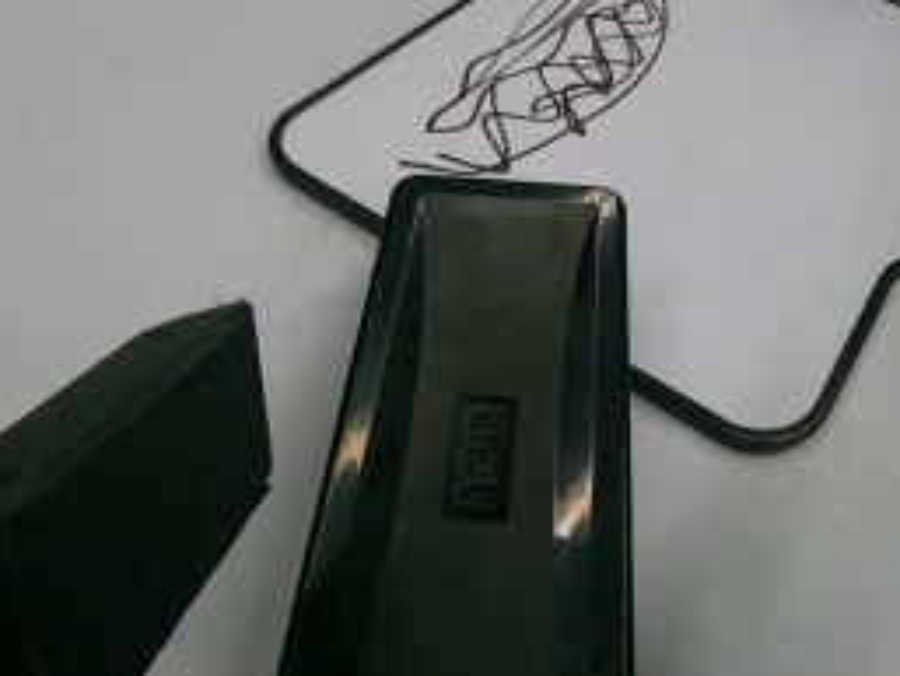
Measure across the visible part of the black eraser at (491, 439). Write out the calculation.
True size ~ 4.7 cm
Edges: (334, 439), (625, 439)
Size in pixels = 625 - 334 = 291 px
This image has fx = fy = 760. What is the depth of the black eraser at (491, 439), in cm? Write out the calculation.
Distance from the camera = focal length * true size / size in pixels = 760 * 4.7 / 291 = 12.3 cm
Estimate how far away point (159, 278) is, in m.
0.175
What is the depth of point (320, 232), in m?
0.188
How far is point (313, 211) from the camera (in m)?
0.192
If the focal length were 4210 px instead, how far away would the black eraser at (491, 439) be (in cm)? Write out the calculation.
Distance from the camera = focal length * true size / size in pixels = 4210 * 4.7 / 291 = 68.0 cm
